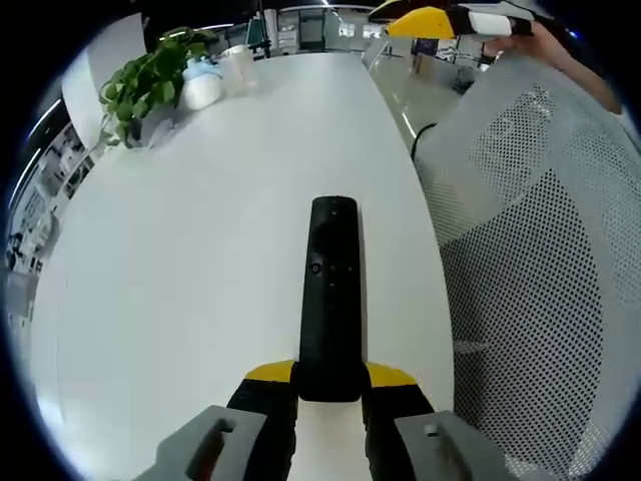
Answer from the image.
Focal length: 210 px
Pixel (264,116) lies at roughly 29.2 cm from the camera.
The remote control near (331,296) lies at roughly 12.5 cm from the camera.
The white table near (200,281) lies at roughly 15.4 cm from the camera.
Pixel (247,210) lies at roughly 18.7 cm from the camera.
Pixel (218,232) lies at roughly 17.6 cm from the camera.
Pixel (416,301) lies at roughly 14.6 cm from the camera.
